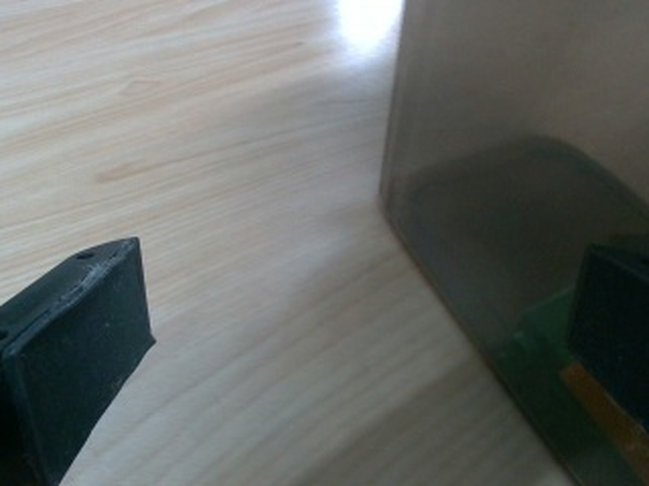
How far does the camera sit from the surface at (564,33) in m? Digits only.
0.096
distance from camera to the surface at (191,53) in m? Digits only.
0.253
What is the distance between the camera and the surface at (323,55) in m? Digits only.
0.265
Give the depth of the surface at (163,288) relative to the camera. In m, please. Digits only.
0.162
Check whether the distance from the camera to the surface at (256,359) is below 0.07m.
no
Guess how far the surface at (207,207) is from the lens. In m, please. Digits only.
0.187
